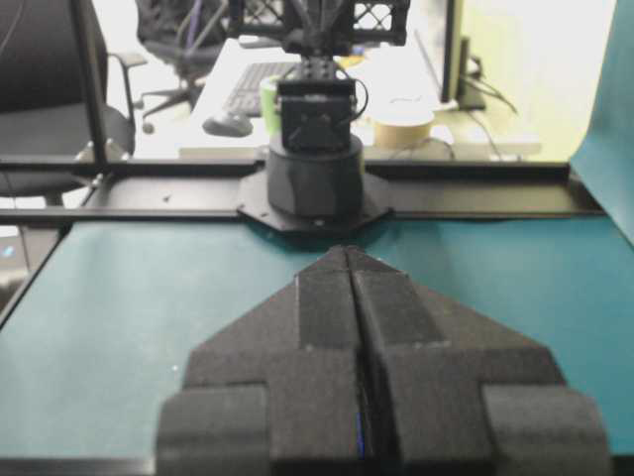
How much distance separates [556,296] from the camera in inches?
20.39

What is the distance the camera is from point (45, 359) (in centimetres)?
45.7

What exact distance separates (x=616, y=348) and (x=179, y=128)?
101.47 inches

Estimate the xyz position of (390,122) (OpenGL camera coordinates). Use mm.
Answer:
(105, 169, -870)

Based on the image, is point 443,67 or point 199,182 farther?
point 443,67

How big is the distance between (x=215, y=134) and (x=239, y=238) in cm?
39.4

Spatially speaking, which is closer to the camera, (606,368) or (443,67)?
(606,368)

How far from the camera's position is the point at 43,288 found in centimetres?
53.7

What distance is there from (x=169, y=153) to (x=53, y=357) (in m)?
2.211

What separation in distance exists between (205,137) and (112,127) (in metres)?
0.793

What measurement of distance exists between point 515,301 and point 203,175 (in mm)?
391

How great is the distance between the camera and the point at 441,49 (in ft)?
3.461

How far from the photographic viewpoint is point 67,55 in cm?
170.6

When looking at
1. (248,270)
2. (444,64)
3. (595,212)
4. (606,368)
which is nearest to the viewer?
(606,368)

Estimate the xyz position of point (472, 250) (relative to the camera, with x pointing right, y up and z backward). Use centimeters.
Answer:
(14.3, -0.3, -58.1)

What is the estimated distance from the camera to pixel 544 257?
57.2 cm

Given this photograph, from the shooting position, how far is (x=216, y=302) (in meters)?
0.517

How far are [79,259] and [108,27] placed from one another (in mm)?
2727

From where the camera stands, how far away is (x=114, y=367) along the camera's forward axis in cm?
45.0

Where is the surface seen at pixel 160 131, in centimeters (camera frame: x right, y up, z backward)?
(-66.4, 50.6, -281.2)

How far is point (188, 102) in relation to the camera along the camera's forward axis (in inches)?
117.08

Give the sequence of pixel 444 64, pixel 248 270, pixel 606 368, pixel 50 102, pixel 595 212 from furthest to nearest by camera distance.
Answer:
1. pixel 50 102
2. pixel 444 64
3. pixel 595 212
4. pixel 248 270
5. pixel 606 368

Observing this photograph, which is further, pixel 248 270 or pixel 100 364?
pixel 248 270
